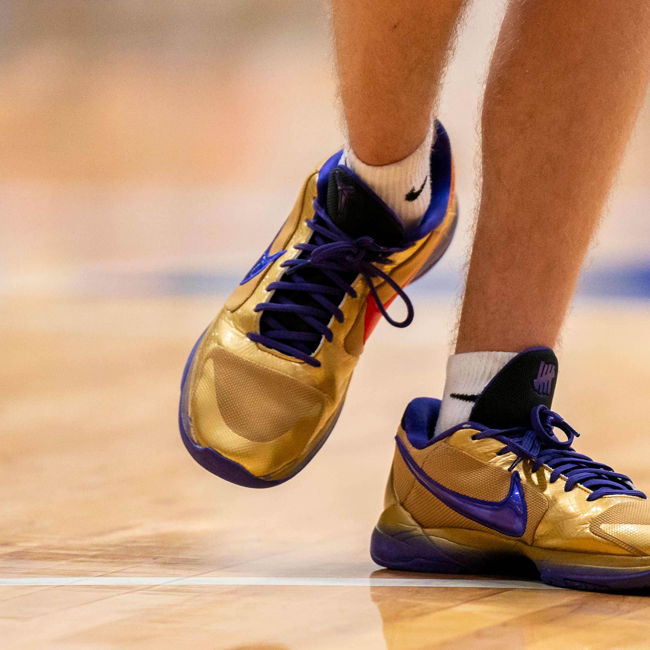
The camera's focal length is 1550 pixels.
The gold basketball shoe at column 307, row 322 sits 133 centimetres from the camera.
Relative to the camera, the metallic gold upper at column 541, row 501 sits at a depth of 122 centimetres.
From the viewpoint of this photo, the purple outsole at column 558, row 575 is 119 centimetres away.
